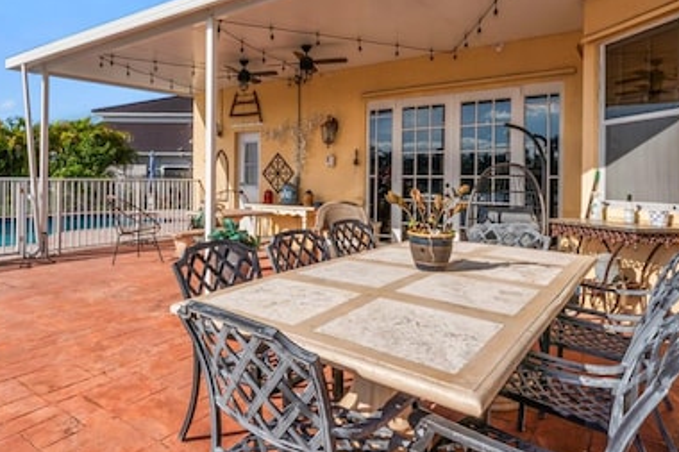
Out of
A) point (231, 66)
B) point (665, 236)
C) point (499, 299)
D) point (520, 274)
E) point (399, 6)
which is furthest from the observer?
point (231, 66)

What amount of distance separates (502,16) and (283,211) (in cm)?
389

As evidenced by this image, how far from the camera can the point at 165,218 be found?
8004 mm

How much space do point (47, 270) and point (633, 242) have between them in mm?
6119

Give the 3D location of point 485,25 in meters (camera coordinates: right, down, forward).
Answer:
(1.60, -2.27, 5.05)

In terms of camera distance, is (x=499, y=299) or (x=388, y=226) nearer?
(x=499, y=299)

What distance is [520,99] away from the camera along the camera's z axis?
5667 mm

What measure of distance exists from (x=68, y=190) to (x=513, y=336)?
7136 millimetres

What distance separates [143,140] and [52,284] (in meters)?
18.0

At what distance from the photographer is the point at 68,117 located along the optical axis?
49.3 ft

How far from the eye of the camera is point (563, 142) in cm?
545

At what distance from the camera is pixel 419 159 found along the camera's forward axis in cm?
642

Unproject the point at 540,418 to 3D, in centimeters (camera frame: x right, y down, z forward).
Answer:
(98, 94, 256)

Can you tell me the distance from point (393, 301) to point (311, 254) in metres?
1.24

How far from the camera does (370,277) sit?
2332 mm

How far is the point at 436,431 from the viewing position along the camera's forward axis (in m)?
1.32

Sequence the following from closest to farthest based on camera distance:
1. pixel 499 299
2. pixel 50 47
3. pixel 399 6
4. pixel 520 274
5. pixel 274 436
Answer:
pixel 274 436 → pixel 499 299 → pixel 520 274 → pixel 399 6 → pixel 50 47

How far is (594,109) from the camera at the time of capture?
14.2 feet

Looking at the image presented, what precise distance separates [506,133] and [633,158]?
187cm

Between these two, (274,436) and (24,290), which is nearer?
(274,436)

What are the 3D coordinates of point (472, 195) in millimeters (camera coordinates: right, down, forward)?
(1676, -444, 6110)

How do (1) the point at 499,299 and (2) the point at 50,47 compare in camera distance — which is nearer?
(1) the point at 499,299

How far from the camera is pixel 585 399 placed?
1.95 metres
